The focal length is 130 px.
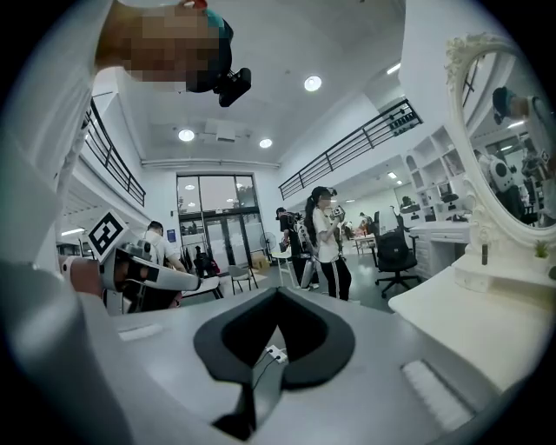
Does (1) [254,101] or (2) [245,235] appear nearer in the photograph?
(1) [254,101]

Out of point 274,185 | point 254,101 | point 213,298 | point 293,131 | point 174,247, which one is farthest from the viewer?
point 274,185

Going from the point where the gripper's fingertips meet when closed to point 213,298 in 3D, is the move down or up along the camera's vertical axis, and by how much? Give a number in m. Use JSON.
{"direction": "down", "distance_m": 1.811}

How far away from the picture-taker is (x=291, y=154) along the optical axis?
5.71 metres

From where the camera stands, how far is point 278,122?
14.307 feet

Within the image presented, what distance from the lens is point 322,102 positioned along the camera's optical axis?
3562 millimetres

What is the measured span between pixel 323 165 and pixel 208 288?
484.1 centimetres

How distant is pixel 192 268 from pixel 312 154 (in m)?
6.05

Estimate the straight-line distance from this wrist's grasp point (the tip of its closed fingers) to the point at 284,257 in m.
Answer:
2.37

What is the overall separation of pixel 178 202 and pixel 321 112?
251.47 inches

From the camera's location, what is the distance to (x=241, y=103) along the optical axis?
10.925 ft

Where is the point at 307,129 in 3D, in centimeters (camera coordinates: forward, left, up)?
(480.7, -123.2, 383.2)

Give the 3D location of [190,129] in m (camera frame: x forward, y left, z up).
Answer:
(3.576, 3.073, 3.181)

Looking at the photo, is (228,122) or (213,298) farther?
(228,122)

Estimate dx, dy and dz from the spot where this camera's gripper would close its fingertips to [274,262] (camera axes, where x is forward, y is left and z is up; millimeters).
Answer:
(5090, 171, -1657)

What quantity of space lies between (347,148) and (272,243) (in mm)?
4630

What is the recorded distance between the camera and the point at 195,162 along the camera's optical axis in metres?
4.61

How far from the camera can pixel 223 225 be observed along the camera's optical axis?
5154mm

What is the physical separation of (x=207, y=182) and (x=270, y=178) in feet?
9.90

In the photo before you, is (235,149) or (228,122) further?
(235,149)

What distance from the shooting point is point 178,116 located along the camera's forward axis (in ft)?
9.72

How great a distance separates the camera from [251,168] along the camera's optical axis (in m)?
6.07

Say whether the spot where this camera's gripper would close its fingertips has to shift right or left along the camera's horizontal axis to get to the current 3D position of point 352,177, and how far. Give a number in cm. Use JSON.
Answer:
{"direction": "right", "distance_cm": 229.4}

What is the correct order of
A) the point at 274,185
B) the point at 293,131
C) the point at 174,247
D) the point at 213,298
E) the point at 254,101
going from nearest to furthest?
the point at 213,298 < the point at 254,101 < the point at 174,247 < the point at 293,131 < the point at 274,185

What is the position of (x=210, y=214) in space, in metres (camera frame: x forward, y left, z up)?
(4.966, 2.725, 0.260)

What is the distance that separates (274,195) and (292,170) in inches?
56.62

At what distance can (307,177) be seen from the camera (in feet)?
16.76
